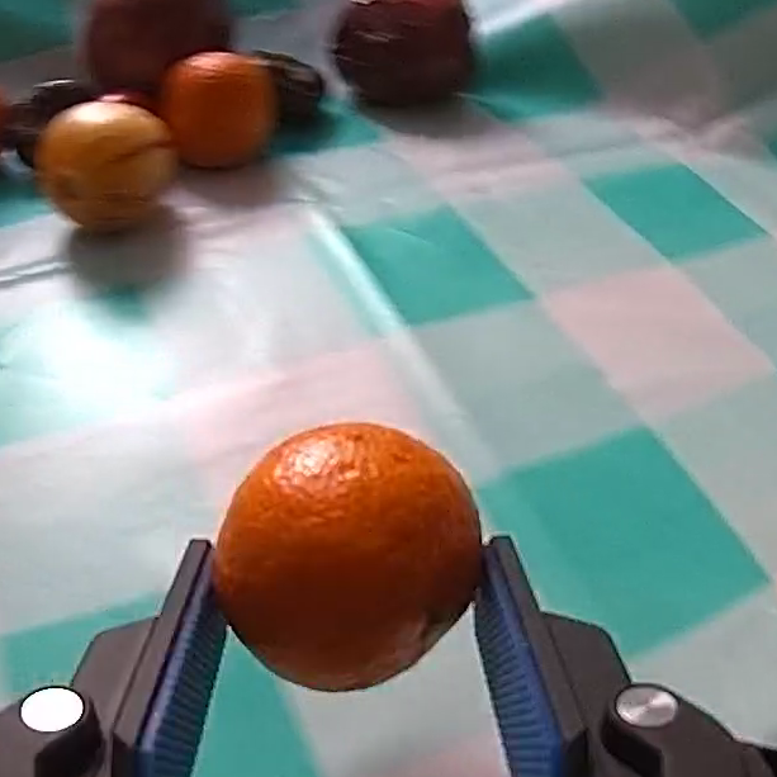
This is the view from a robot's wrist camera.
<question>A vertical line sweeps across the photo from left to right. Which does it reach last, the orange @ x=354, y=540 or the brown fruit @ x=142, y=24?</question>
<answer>the orange</answer>
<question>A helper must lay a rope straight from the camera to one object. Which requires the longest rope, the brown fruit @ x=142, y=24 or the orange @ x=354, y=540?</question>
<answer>the brown fruit</answer>
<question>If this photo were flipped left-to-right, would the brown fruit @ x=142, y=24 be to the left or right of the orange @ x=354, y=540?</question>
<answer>right</answer>
